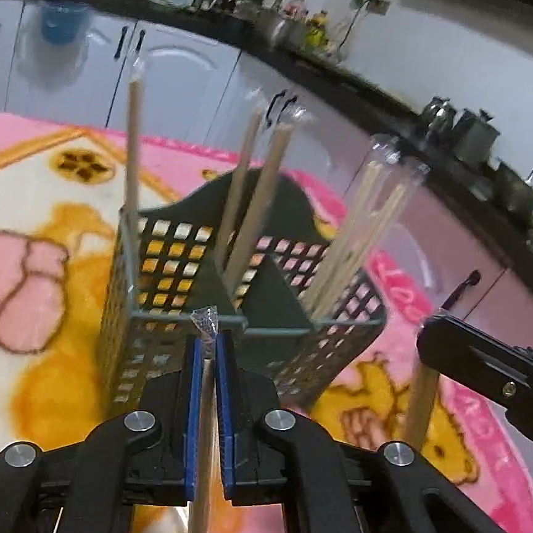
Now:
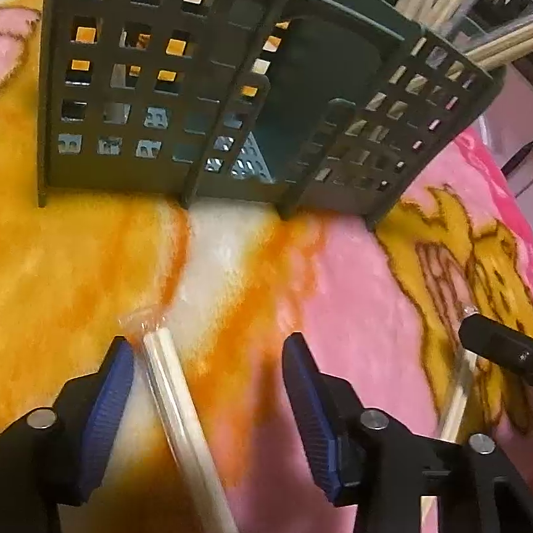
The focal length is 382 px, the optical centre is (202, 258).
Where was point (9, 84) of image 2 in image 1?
[62, 330]
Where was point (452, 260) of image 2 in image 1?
[373, 417]
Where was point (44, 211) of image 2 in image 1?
hidden
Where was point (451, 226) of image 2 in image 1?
[374, 391]
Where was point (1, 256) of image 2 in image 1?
hidden
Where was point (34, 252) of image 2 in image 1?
hidden
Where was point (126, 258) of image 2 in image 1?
hidden
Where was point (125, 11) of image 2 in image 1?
[156, 354]
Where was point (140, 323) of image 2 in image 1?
hidden
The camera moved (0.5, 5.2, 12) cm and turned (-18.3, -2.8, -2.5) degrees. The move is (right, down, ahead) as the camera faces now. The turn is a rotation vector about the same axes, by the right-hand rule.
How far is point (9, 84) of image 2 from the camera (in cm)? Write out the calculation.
In image 1: (62, 330)
Lens distortion: too large to triangulate
Depth by eye ≈ 16.5 cm
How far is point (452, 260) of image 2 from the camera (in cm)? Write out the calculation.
In image 1: (373, 417)
Lens distortion: too large to triangulate
Depth by eye ≈ 21.6 cm
